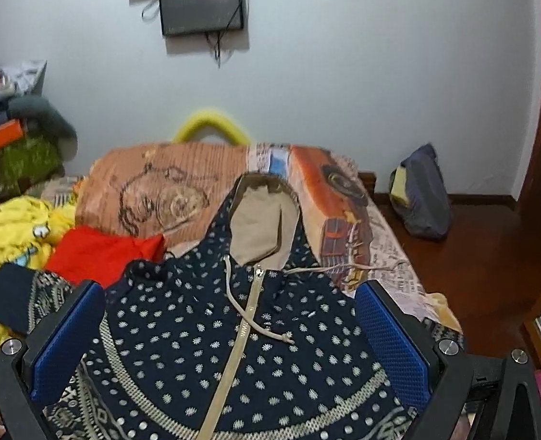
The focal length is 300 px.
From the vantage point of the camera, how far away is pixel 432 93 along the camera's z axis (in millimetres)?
1310

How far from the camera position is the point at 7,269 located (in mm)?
409

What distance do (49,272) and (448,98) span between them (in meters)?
1.82

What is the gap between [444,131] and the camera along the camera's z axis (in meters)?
1.43

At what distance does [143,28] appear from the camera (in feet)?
3.72

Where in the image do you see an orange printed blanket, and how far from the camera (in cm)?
(169, 191), 68.6 cm

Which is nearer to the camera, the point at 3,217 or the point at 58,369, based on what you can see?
the point at 58,369

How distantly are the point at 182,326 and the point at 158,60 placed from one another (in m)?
1.34

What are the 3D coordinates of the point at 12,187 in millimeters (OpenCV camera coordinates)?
(-1347, -149, 1115)

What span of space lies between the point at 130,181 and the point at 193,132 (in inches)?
33.49

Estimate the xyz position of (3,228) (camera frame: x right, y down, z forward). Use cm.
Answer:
(-60.9, 3.3, 47.5)

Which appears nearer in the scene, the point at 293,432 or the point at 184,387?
the point at 293,432

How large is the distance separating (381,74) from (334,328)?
4.394 feet

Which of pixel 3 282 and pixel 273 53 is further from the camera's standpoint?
pixel 273 53

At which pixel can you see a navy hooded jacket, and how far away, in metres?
[237,364], 0.328 metres

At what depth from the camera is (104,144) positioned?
58.09 inches

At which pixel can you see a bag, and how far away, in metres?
(422,195), 1.355 metres

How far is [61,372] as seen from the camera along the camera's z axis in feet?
0.21

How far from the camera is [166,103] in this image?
4.468 feet

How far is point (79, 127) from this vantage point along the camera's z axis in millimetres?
1404
